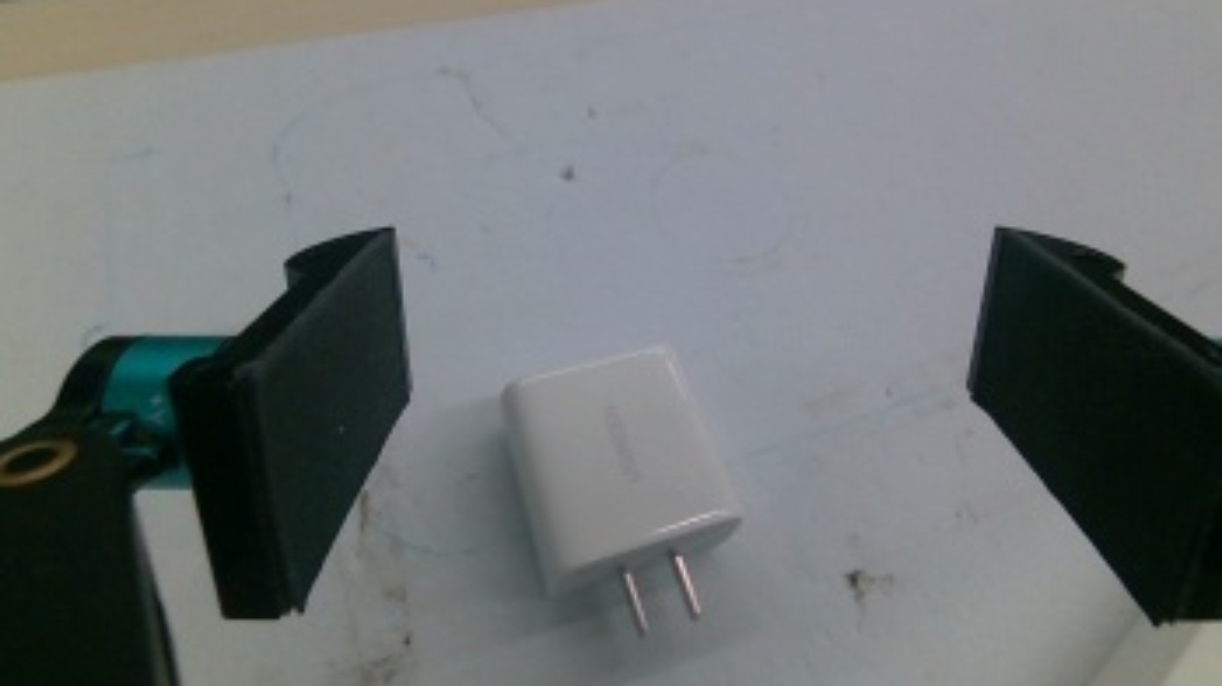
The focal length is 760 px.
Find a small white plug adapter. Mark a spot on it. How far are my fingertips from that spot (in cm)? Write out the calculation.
Where the fingertips would meet: pixel (688, 316), depth ≈ 11.4 cm
Small white plug adapter: pixel (621, 467), depth ≈ 17.8 cm
Forward = object depth - fingertip depth = 17.8 - 11.4 = 6.4 cm
Right of the fingertips ≈ -1.0 cm
Down from the fingertips ≈ 4.0 cm
Total distance = √(forward² + right² + down²) = √(6.4² + (-1.0)² + 4.0²) = 7.6 cm
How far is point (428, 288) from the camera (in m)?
0.230
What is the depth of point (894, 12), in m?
0.338
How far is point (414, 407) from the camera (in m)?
0.208
